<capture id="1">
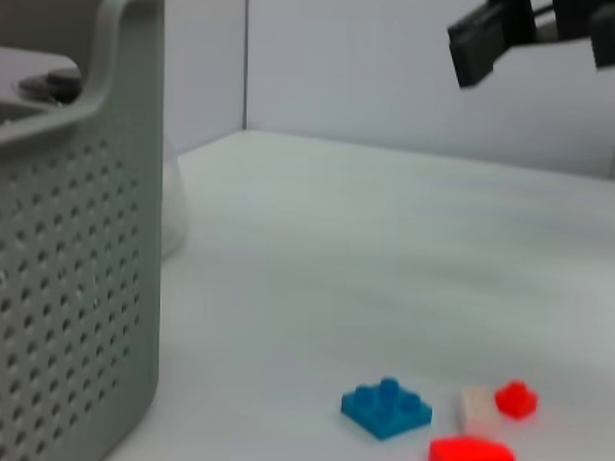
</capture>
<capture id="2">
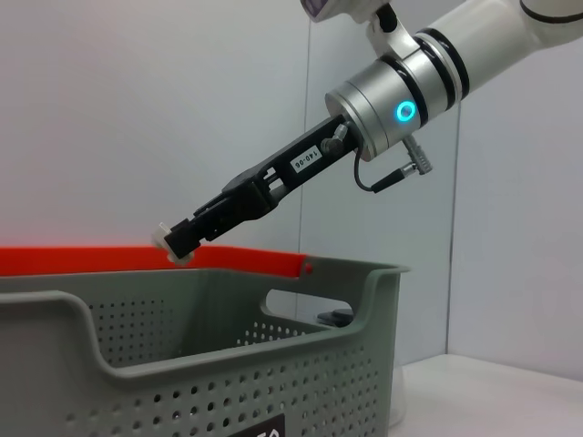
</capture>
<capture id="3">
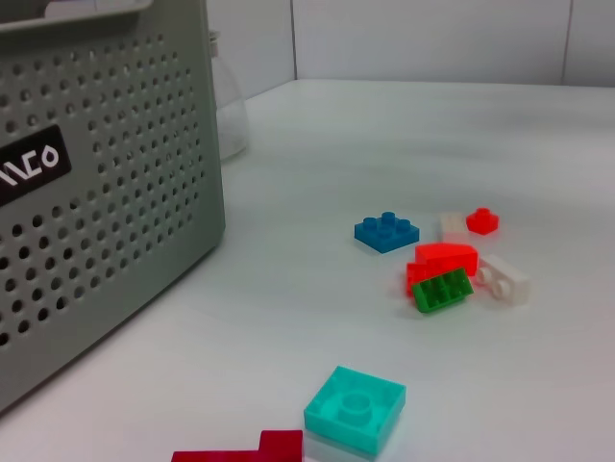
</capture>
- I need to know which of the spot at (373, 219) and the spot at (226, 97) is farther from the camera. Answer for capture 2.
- the spot at (373, 219)
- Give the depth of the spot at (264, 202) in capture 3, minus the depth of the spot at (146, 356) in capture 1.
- 9.1 centimetres
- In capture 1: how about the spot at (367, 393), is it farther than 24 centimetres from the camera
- yes
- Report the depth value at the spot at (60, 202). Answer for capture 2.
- ~49.4 centimetres
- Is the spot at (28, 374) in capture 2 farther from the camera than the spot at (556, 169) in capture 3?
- no
